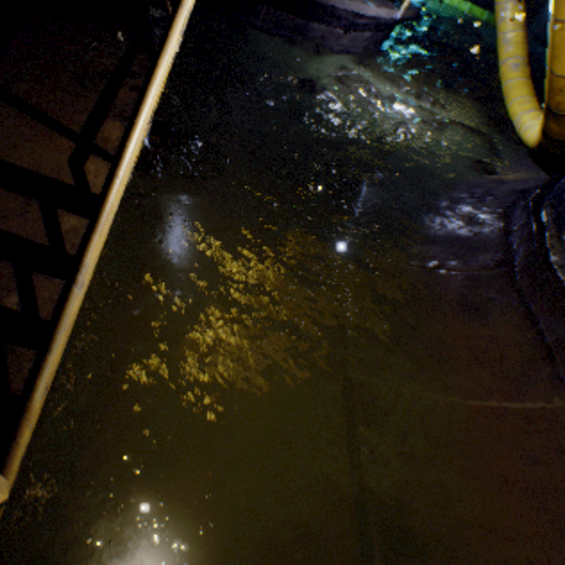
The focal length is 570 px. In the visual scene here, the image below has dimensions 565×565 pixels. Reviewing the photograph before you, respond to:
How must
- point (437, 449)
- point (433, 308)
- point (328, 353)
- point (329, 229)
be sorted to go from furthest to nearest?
point (329, 229)
point (433, 308)
point (328, 353)
point (437, 449)

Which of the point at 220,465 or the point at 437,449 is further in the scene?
the point at 437,449

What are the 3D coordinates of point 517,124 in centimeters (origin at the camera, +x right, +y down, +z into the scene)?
(309, -218, 794)

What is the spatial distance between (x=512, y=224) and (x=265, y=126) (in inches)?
97.2

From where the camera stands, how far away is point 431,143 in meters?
6.89

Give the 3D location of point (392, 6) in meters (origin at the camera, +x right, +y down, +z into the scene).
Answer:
(1.51, -3.83, 7.65)

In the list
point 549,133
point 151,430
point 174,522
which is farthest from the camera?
point 549,133

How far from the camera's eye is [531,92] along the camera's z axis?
8.38m

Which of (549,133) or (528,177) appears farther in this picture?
(528,177)

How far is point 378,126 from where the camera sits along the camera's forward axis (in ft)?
22.0

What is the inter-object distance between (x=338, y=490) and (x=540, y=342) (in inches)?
73.2

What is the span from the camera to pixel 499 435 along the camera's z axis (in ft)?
12.4

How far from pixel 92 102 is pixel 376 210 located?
3.00 metres

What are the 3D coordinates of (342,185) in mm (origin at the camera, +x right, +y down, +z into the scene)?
(560, -982, 5640)

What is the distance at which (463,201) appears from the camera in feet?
19.1

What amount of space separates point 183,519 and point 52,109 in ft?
6.88

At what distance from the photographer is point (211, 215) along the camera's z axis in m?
4.41

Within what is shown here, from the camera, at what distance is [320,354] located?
3.95 m

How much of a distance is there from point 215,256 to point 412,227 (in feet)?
6.54

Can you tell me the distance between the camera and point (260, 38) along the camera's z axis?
23.2 ft

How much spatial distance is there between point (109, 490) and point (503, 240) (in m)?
3.80

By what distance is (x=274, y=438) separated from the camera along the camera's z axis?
3348 millimetres

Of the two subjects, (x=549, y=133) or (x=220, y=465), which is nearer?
(x=220, y=465)
